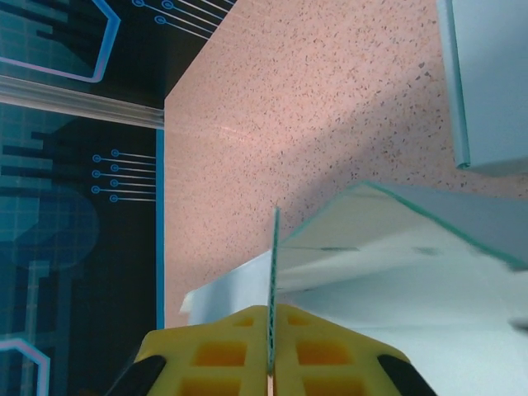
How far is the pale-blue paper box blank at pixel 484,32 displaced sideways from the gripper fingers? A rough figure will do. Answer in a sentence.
Lining my fingers up with the pale-blue paper box blank at pixel 484,32 takes a sideways move of 11 centimetres to the right.
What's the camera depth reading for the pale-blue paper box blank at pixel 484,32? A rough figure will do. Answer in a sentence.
Seen from the camera, the pale-blue paper box blank at pixel 484,32 lies at a depth of 16 centimetres.
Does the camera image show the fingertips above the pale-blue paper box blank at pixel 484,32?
No.
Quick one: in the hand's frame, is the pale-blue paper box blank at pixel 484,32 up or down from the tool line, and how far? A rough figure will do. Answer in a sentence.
Aligning the fingers with the pale-blue paper box blank at pixel 484,32, as seen in the wrist camera, takes a vertical move of 8 centimetres up.
